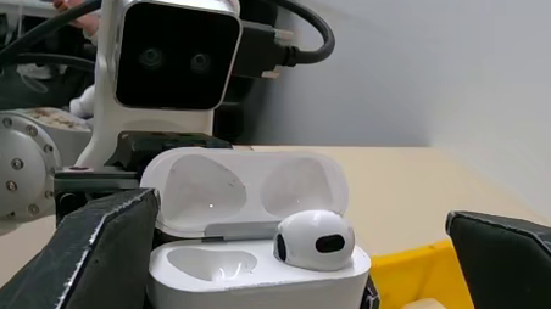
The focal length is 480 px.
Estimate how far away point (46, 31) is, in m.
0.222
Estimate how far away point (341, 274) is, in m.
0.111
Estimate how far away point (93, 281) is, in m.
0.064
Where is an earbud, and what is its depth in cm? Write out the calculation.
Position in the image: (316, 239)
Endpoints: (274, 240), (354, 240)
Span in pixels = 354 - 274 = 80 px
Real span ≈ 1.9 cm
Distance from the camera = focal length * real span / span in pixels = 480 * 1.9 / 80 = 11.4 cm
